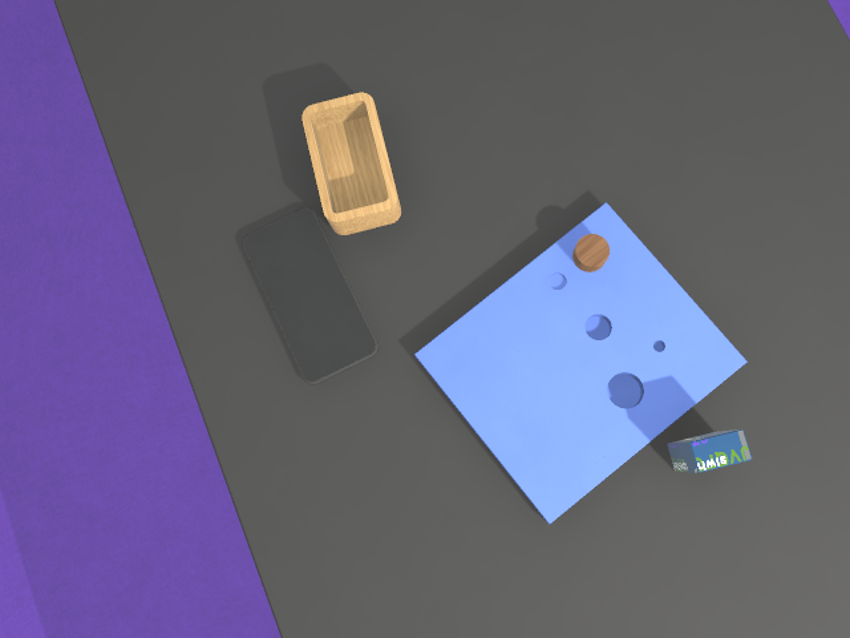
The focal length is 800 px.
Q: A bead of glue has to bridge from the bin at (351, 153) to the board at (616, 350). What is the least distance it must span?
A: About 102 mm.
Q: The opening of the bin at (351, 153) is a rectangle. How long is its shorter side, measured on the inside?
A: About 47 mm.
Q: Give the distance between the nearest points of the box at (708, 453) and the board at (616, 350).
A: About 11 mm.
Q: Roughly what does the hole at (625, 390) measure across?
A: About 29 mm.
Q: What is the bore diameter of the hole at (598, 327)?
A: About 22 mm.
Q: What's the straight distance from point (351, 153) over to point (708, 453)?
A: About 377 mm.
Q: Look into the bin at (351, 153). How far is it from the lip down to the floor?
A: About 32 mm.
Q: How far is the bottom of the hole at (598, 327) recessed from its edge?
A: About 10 mm.
